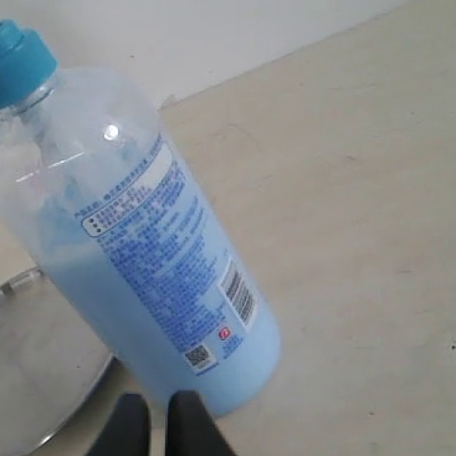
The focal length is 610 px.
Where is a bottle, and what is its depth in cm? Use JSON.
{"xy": [83, 173], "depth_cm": 22.8}
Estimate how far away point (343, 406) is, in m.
0.277
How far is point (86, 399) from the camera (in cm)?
35.2
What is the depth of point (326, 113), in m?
0.471
